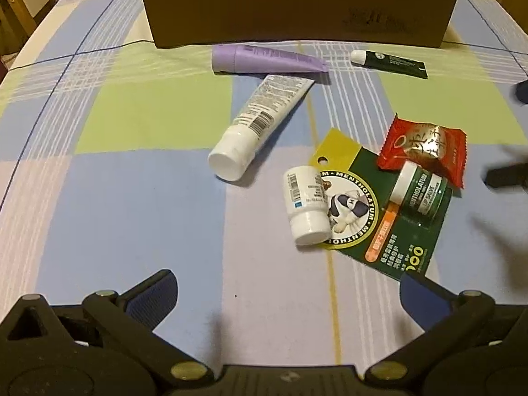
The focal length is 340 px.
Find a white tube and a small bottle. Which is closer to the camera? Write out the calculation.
White tube: at (277, 95), depth ≈ 28.3 cm
Small bottle: at (305, 198), depth ≈ 21.2 cm
Compare the depths: 21.2 < 28.3
Closer: small bottle
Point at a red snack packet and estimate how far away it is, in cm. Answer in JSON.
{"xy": [437, 149], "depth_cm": 23.6}
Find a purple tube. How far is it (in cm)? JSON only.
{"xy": [228, 57], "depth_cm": 30.0}
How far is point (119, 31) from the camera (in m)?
0.37
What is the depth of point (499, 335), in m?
0.08
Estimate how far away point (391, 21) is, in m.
0.33
